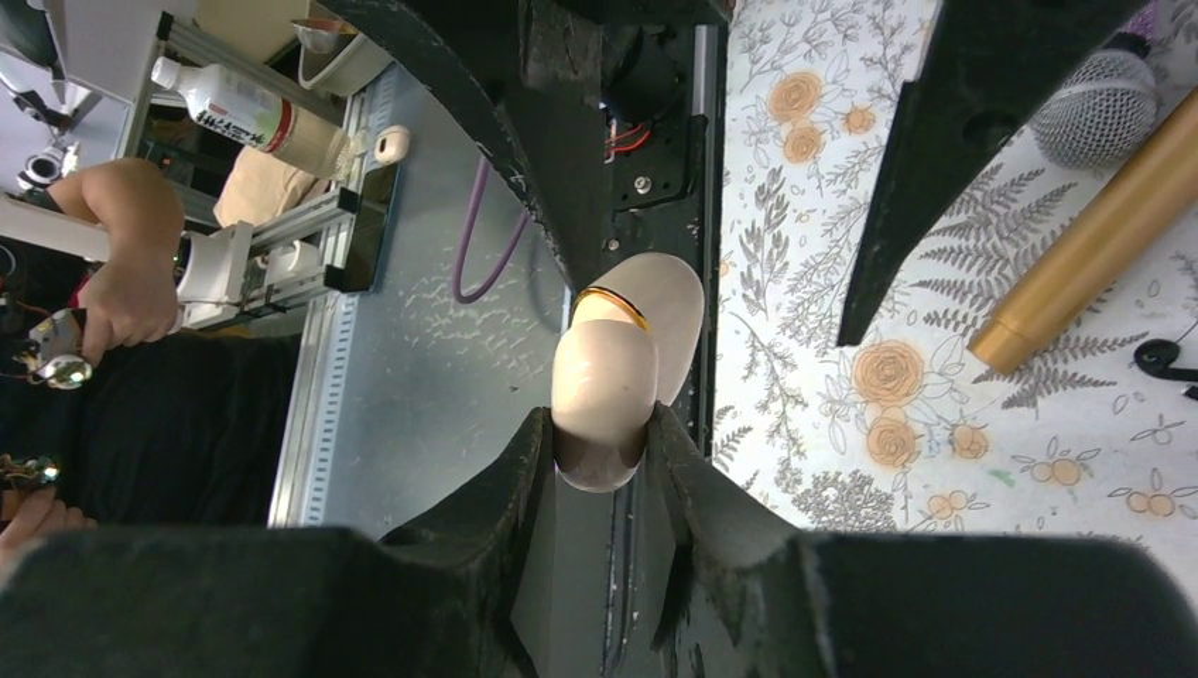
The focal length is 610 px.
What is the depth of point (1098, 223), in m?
0.293
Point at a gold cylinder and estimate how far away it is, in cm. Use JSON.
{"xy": [1150, 191], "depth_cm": 28.3}
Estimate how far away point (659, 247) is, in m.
0.487
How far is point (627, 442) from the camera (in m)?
0.132
